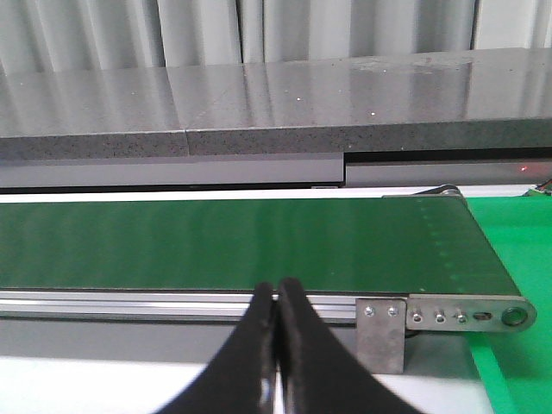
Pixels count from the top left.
In the pointing direction, the distance still to close between the jaws and the metal bracket located at (380,316) is 14.2cm.
The planar move that aligns the end effector with the metal bracket located at (380,316) is 7.0cm to the right and 10.6cm down.
